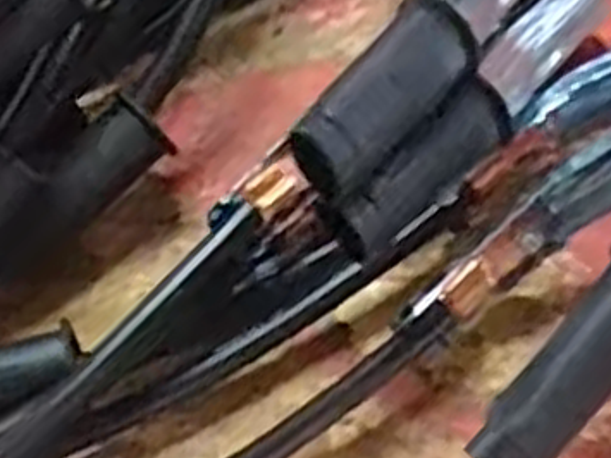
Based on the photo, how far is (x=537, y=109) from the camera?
1.091 feet

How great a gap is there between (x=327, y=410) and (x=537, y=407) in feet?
0.227

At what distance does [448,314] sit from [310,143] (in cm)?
8.0

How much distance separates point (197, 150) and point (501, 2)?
0.106 metres

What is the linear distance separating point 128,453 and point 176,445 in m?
0.013

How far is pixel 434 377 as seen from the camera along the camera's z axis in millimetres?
331

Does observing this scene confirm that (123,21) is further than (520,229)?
Yes

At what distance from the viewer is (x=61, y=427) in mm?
311

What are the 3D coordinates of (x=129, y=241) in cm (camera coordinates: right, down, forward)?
(-5.2, 0.4, 35.8)

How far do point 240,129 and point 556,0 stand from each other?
105mm

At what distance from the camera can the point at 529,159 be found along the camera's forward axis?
0.340 meters

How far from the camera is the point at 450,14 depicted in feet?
0.957

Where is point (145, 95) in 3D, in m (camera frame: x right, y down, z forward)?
(-0.045, -0.038, 0.344)

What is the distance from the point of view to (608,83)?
335mm

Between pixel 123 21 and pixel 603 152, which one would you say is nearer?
pixel 603 152

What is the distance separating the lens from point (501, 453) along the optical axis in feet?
0.853

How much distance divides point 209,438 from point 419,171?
0.100m

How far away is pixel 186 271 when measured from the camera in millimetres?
315

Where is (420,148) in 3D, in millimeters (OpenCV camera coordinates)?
(28, -20, 290)

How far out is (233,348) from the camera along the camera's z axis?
324 mm
